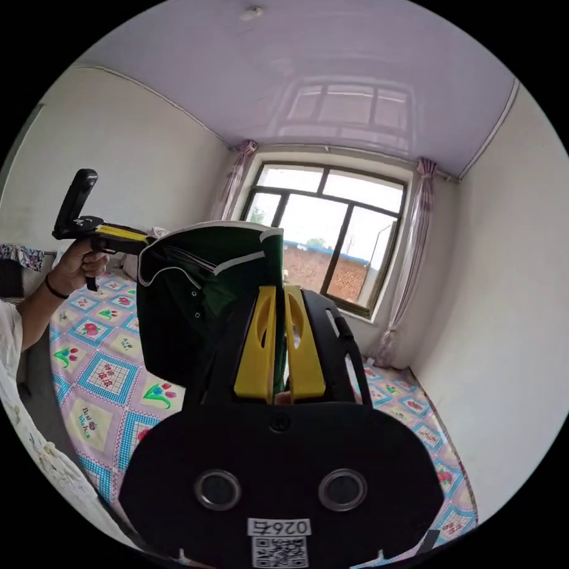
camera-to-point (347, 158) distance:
1.8 m
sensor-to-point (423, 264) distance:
1.4 m
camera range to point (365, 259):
1.9 m
